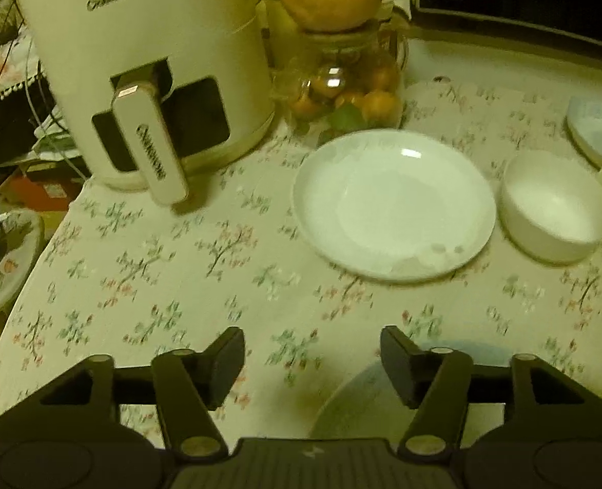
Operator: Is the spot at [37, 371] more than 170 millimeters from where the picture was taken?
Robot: Yes.
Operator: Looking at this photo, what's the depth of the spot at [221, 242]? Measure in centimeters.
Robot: Maybe 32.9 centimeters.
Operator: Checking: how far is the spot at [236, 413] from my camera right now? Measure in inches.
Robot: Close to 9.3 inches.
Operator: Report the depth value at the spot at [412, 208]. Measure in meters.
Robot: Approximately 0.332 meters.
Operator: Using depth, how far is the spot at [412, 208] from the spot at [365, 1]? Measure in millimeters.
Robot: I'd say 192 millimeters.
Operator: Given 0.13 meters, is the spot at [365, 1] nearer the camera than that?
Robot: No.
